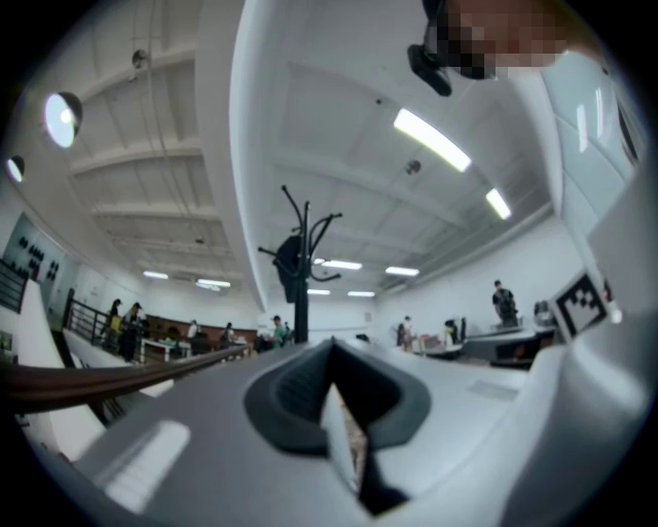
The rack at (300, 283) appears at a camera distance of 0.51 m.
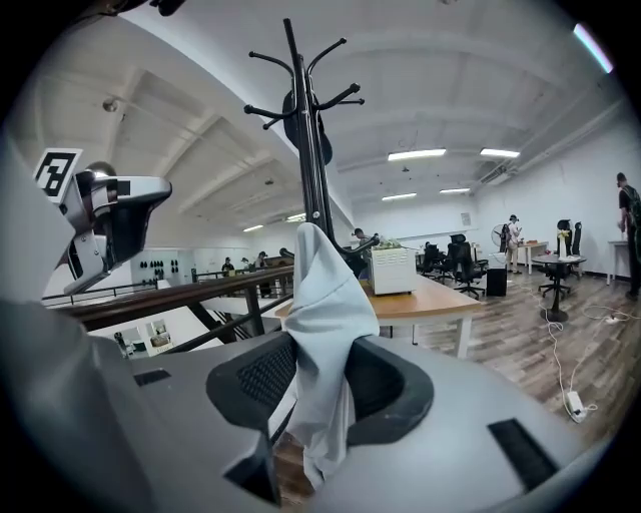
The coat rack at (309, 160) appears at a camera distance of 0.25 m.
